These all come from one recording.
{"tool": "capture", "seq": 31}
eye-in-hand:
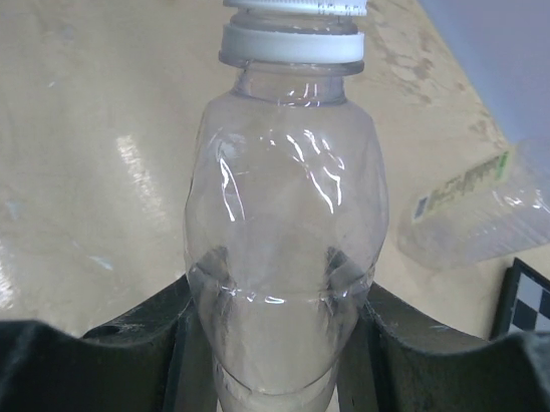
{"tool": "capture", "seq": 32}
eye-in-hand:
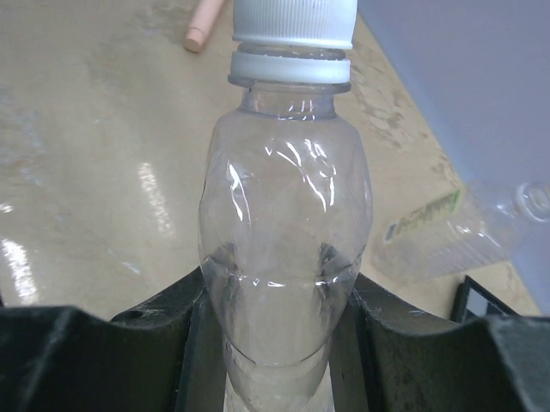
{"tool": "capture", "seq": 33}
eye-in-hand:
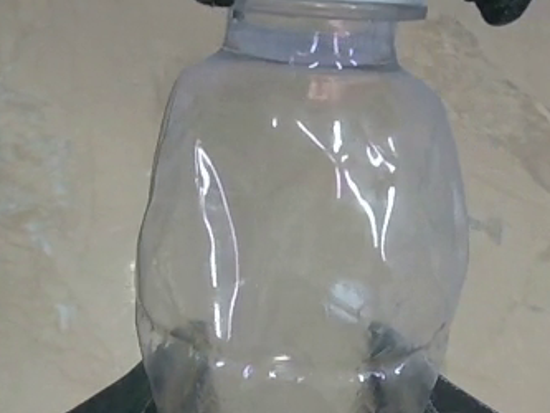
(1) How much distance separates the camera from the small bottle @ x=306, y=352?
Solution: 0.078 meters
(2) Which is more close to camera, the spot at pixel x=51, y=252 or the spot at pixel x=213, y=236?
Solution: The spot at pixel x=213, y=236
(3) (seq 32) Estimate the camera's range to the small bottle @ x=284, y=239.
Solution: 0.084 meters
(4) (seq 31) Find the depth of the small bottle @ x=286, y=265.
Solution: 0.081 meters
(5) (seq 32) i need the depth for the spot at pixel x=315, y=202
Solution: 0.083 meters
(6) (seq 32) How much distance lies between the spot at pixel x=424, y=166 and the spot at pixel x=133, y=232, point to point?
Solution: 0.501 meters
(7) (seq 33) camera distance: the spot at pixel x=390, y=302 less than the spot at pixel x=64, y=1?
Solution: Yes
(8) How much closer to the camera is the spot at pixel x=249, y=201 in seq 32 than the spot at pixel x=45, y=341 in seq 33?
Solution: 0.339 meters
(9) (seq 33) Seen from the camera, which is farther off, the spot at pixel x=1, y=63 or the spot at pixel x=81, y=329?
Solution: The spot at pixel x=1, y=63
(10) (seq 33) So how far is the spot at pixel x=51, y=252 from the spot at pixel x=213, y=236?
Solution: 0.408 meters
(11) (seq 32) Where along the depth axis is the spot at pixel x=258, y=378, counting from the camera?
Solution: 0.097 meters
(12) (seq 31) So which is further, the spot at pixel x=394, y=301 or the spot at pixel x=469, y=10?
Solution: The spot at pixel x=469, y=10
